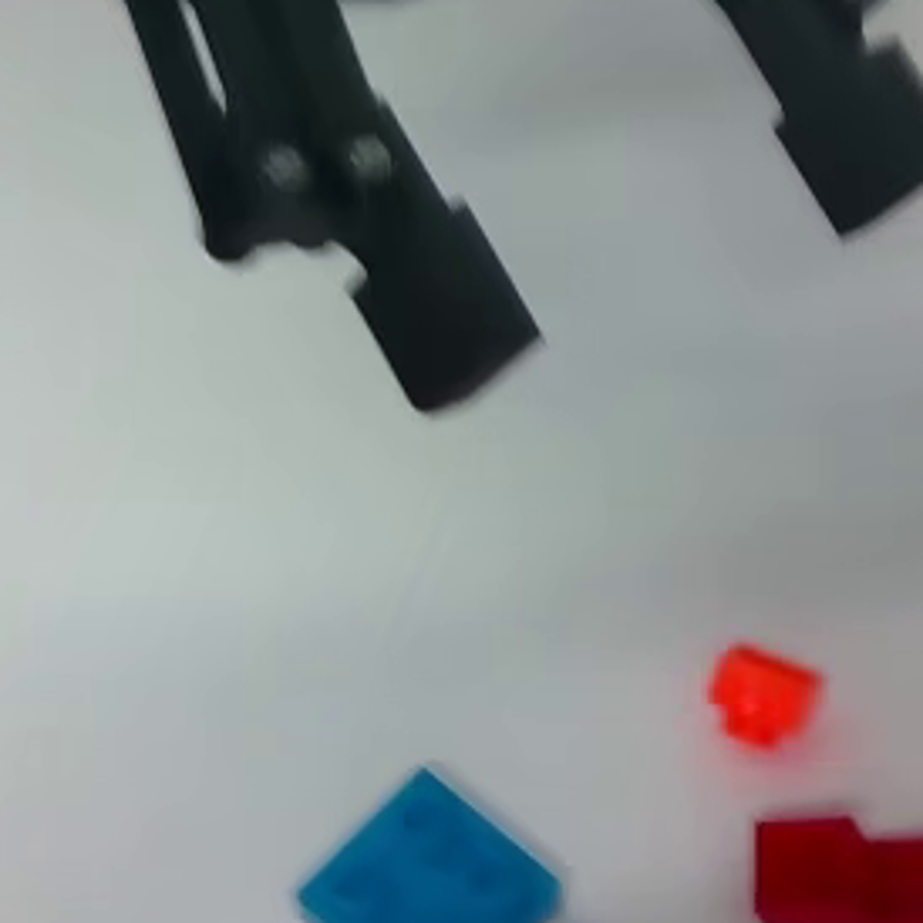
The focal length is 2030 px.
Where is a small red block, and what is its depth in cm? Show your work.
Location: (762, 692)
Edge pixels: (711, 679), (805, 716)
Size in pixels = √((805 - 711)² + (716 - 679)²) = 101 px
Actual size ≈ 1.6 cm
Distance = focal length × actual size / size in pixels = 2030 × 1.6 / 101 = 32.2 cm
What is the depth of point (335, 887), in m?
0.33
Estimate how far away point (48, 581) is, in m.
0.39
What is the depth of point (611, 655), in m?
0.36
